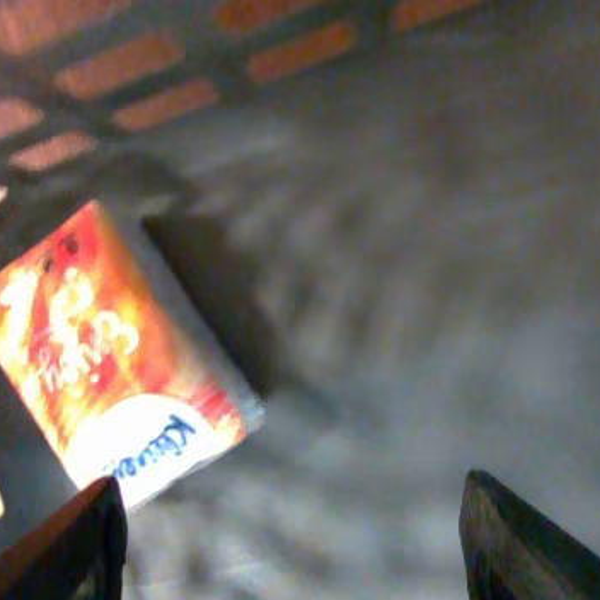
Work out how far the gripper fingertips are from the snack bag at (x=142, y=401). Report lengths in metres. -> 0.104
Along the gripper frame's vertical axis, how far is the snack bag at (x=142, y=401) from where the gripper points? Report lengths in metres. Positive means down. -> 0.038
